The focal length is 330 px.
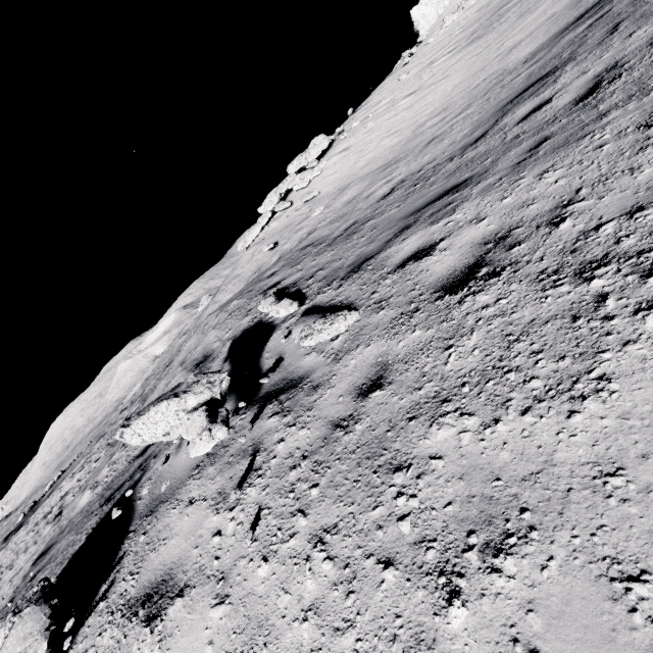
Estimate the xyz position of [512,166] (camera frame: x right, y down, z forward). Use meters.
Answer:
(2.44, -2.10, 4.29)

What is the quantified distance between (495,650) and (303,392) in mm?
2368

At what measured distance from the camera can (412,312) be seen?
10.5 feet

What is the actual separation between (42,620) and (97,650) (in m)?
0.65

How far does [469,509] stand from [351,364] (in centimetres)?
173

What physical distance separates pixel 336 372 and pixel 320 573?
66.8 inches

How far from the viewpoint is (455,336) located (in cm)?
258

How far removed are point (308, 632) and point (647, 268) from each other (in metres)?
2.79

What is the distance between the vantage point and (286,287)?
6762mm

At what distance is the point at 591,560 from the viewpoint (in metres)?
1.22

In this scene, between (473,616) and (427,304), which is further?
(427,304)

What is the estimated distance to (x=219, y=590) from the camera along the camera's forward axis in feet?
7.09

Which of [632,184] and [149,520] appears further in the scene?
[149,520]

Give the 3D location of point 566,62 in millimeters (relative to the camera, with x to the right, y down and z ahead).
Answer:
(4671, -5128, 6348)

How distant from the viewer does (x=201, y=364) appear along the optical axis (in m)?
7.05

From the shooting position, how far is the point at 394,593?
154 cm

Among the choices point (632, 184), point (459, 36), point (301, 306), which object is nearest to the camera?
point (632, 184)

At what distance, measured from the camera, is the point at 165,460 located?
4176mm

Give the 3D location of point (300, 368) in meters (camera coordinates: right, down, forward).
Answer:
(-0.30, 0.49, 3.77)

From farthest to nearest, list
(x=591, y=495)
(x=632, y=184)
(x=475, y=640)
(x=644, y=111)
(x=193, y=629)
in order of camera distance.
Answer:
1. (x=644, y=111)
2. (x=632, y=184)
3. (x=193, y=629)
4. (x=591, y=495)
5. (x=475, y=640)

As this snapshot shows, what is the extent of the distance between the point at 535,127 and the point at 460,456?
5.69m

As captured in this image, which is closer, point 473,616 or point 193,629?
point 473,616

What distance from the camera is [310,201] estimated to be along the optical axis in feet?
46.9
